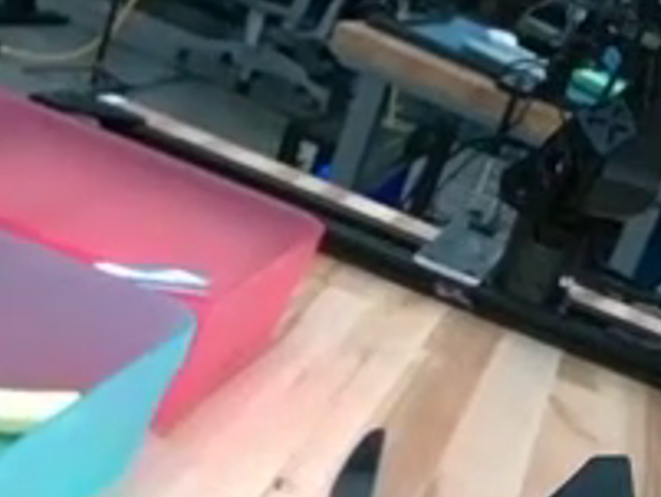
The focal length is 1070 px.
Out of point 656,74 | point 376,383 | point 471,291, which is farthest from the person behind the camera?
point 471,291

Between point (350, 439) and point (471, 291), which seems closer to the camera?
point (350, 439)

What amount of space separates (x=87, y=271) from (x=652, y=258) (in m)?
1.87

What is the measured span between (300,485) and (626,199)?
35.4 centimetres

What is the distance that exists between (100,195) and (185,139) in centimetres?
24.7

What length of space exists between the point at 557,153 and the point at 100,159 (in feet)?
0.97

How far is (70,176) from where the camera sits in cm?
65.2

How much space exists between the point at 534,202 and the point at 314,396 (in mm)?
266

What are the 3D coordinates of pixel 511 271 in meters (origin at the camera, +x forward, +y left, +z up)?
(0.769, -0.130, -0.016)

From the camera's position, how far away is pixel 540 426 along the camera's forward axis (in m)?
0.61

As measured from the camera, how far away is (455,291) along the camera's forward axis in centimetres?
76.5

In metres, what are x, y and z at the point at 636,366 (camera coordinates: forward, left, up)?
(0.738, -0.216, -0.084)

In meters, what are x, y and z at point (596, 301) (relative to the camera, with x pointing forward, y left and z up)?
(0.796, -0.201, -0.039)

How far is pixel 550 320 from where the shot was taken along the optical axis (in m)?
0.75

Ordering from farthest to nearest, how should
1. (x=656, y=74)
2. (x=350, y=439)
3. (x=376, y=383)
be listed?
(x=656, y=74) → (x=376, y=383) → (x=350, y=439)

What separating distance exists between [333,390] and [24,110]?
0.763ft

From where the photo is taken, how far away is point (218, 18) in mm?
4428

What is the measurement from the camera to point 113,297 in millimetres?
452

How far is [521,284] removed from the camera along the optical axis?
0.77 meters

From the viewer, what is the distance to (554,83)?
208.3cm

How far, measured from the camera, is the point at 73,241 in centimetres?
65.4

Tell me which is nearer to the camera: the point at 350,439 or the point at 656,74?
the point at 350,439

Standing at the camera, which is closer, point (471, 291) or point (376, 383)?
point (376, 383)
